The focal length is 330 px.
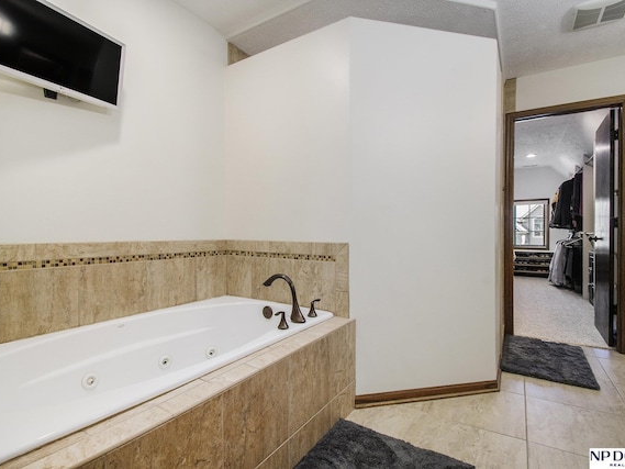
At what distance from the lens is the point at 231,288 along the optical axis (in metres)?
2.59

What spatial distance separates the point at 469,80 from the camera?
79.2 inches

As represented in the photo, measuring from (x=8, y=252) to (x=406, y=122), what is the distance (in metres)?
2.15

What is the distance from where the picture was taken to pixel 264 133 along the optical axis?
236 cm

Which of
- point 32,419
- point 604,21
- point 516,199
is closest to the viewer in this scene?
point 32,419

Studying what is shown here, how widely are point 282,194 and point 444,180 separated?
1040mm

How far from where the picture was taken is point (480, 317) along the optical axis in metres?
2.05

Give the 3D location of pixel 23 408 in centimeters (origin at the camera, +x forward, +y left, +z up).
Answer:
(133, 114, -69)

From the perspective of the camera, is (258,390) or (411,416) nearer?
(258,390)

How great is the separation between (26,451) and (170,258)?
4.79 ft

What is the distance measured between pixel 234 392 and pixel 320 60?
6.24ft

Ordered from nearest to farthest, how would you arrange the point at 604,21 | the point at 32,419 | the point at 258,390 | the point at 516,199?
the point at 32,419, the point at 258,390, the point at 604,21, the point at 516,199

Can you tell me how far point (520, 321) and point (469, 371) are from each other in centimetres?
203

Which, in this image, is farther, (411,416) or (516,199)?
(516,199)

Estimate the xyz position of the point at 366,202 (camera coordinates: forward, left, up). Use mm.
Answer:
(1951, -320, 189)

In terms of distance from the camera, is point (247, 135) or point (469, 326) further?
point (247, 135)

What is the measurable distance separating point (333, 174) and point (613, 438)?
1.96 meters

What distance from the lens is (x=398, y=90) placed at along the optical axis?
1.97 meters

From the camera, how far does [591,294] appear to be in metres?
4.38

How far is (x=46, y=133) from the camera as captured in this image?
1664 millimetres

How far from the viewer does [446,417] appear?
179 centimetres

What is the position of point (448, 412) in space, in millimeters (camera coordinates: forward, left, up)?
(1844, -766, -999)

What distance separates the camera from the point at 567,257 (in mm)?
5373
